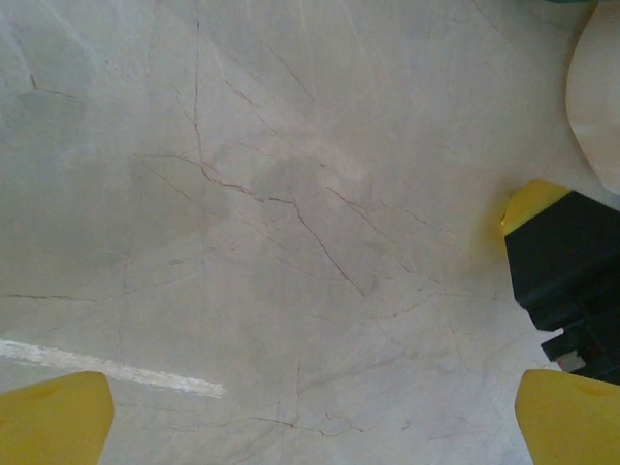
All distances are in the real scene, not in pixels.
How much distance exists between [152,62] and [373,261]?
0.378 feet

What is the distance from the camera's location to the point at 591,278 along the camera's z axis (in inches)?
6.57

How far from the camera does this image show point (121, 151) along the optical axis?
0.111 metres

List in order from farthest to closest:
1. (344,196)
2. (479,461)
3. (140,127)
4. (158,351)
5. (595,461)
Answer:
(479,461) → (344,196) → (158,351) → (140,127) → (595,461)

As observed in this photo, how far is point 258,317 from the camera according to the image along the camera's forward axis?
0.153 meters

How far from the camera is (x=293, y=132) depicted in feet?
0.455

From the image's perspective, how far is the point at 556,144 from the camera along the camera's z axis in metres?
0.235

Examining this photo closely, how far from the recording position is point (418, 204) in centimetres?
18.4

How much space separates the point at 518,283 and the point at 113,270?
0.169 m

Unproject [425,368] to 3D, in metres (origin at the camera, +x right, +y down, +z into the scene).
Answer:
(0.065, 0.077, 0.227)

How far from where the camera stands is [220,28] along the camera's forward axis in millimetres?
116

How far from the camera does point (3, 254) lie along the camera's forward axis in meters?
0.103

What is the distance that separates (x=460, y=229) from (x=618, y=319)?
3.01 inches

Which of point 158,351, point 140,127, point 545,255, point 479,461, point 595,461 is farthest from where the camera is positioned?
point 479,461

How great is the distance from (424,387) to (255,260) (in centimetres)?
14.7

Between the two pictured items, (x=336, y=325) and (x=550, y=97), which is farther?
(x=550, y=97)

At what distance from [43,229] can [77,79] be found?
0.130 feet

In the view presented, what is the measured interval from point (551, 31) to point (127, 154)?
0.207 m

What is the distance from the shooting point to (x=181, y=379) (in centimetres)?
14.2

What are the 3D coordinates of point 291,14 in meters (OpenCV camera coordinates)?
(-0.006, -0.068, 0.126)

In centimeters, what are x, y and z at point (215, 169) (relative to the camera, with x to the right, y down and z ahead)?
(-3.0, -2.0, 12.7)

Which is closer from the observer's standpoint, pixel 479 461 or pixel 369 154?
pixel 369 154

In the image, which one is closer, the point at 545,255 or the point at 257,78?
the point at 257,78
